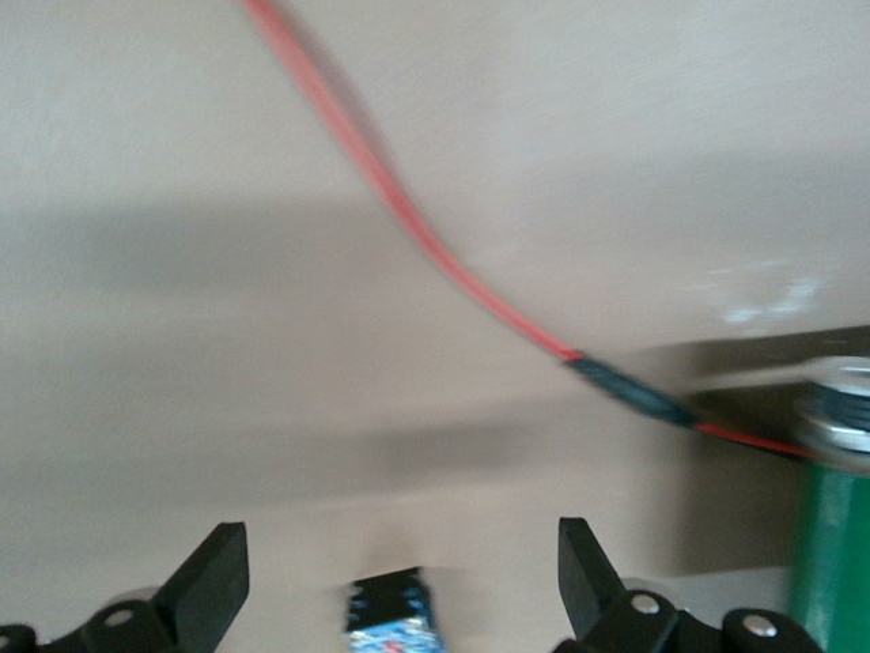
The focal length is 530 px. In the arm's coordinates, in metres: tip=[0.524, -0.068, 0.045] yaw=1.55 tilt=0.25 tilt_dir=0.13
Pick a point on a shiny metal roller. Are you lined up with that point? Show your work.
Shiny metal roller: pixel (840, 429)
Going straight down, the gripper lands at: (408, 442)
Gap right in the picture ≈ 0.127 m
Gap up in the picture ≈ 0.034 m
Picture right, in the arm's axes = (cos(yaw), sin(yaw)) = (cos(1.55), sin(1.55)) = (0.021, 1.000)
Picture up, in the arm's axes = (-sin(yaw), cos(yaw)) = (-1.000, 0.021)
Move = gap right * picture right + gap up * picture up = 0.127 * (0.021, 1.000) + 0.034 * (-1.000, 0.021) = (-0.031, 0.128) m
New position = tip + move = (0.524, -0.068) + (-0.031, 0.128) = (0.493, 0.060) m
Distance to move = sqrt((-0.031)^2 + 0.128^2) = 0.132 m
Lined up (within 0.02 m)? 0.132 >= 0.02, so no
